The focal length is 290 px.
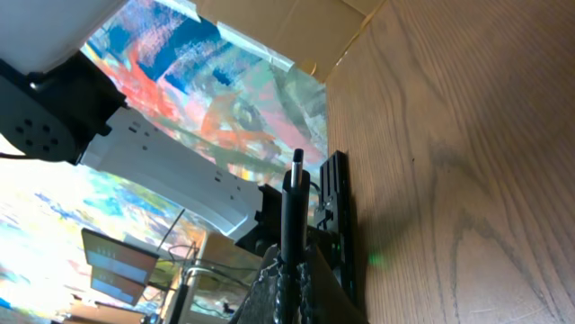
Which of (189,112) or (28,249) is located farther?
(28,249)

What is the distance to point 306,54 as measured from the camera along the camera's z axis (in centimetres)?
80.4

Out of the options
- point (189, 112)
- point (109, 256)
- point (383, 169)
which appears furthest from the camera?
point (109, 256)

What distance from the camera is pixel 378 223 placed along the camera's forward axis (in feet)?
1.316

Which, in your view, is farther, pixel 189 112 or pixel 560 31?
pixel 189 112

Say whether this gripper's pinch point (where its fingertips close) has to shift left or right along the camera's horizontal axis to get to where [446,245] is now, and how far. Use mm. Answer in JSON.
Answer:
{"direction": "right", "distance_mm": 165}

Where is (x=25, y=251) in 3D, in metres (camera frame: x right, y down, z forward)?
(-1.828, 0.640, 2.037)

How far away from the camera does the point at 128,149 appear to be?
292 mm

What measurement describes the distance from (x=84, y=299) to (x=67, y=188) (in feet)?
6.093

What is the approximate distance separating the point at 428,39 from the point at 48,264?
9.227 ft

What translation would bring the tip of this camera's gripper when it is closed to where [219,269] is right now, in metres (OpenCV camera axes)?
(-0.332, 0.519, 1.387)

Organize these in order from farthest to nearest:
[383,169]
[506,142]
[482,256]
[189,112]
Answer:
[189,112], [383,169], [506,142], [482,256]

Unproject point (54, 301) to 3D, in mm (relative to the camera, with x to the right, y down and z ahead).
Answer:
(-2246, 1374, 2813)

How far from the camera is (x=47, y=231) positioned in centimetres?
179.5

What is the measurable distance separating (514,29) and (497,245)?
9.62 inches

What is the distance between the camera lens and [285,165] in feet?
3.732

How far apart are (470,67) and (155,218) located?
158.8 centimetres

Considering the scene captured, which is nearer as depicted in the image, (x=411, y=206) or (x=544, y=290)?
(x=544, y=290)

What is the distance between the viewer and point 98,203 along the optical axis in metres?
1.520

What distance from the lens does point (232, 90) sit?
3.028 ft

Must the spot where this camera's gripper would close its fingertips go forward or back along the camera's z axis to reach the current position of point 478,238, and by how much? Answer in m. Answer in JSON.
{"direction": "forward", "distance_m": 0.174}

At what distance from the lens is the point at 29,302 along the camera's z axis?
291.2 centimetres

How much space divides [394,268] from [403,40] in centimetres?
40.8

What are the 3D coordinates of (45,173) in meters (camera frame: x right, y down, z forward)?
(-1.142, 0.060, 1.376)

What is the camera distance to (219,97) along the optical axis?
94.7cm

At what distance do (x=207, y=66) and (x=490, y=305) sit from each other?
0.848 m

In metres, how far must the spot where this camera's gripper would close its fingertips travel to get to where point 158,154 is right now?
0.255
